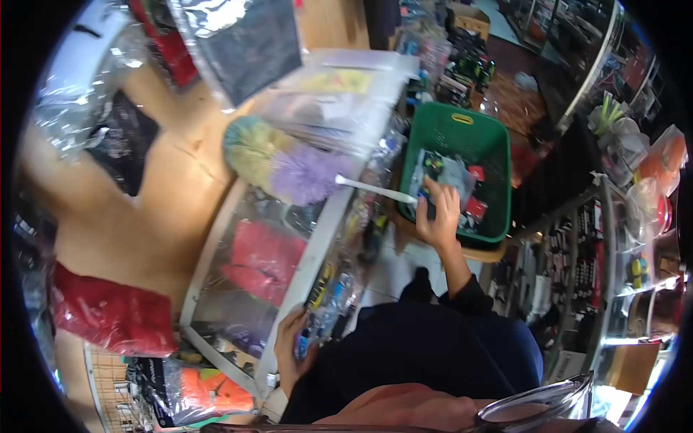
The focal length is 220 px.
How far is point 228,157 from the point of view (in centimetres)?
48.2

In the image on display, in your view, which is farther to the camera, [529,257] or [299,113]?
[529,257]

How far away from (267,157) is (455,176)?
2.703 feet

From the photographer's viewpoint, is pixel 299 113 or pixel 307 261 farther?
pixel 299 113

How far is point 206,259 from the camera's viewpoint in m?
0.453

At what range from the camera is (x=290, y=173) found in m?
0.430

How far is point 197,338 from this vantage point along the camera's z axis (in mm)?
373

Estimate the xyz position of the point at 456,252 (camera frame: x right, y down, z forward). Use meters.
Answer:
(0.185, 0.063, 0.376)

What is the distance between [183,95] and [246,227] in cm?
34.2

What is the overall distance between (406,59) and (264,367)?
881 millimetres

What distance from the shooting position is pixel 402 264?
1.416 meters

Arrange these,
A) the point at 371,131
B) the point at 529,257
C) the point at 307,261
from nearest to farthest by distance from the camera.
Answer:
the point at 307,261
the point at 371,131
the point at 529,257

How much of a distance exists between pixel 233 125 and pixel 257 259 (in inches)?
13.62

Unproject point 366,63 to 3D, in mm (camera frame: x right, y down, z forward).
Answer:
(31, -441, 520)

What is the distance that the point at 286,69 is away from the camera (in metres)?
0.228

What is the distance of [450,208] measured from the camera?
354 mm

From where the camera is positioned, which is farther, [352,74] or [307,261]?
[352,74]

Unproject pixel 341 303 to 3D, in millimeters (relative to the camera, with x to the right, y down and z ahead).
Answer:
(-58, 347, 861)

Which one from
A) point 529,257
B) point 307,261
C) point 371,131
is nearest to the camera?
point 307,261

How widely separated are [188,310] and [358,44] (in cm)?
130.5

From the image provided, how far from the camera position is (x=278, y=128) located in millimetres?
487

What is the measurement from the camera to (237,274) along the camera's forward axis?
1.517 ft

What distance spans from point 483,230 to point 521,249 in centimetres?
39.5
